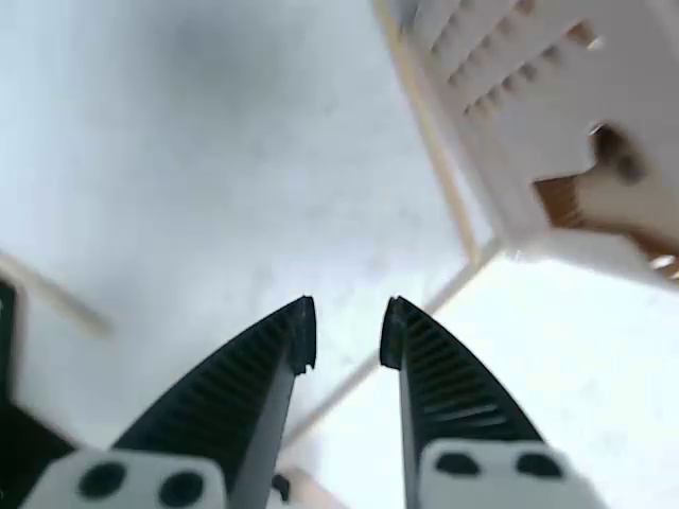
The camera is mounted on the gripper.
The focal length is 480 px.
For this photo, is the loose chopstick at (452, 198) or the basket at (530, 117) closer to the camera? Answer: The basket.
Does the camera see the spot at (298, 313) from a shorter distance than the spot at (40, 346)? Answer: Yep.
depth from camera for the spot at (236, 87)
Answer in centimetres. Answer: 23.5 centimeters.
